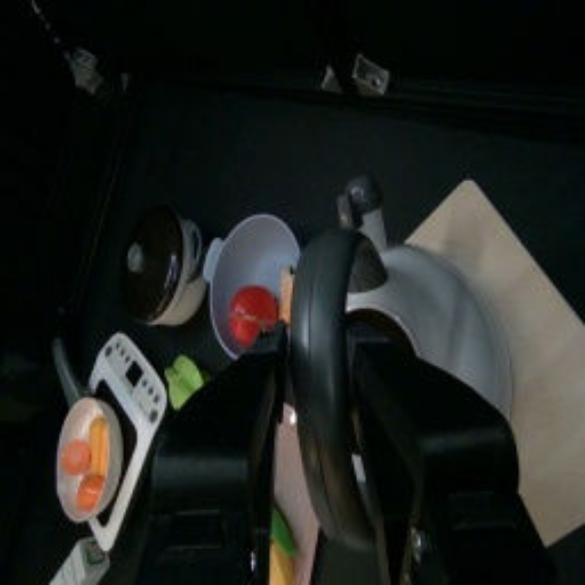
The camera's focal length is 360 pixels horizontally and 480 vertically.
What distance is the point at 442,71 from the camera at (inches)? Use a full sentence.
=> The point at 442,71 has a depth from the camera of 13.5 in.
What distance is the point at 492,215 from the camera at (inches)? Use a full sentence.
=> The point at 492,215 has a depth from the camera of 8.9 in.
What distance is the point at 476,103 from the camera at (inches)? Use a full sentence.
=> The point at 476,103 has a depth from the camera of 13.0 in.
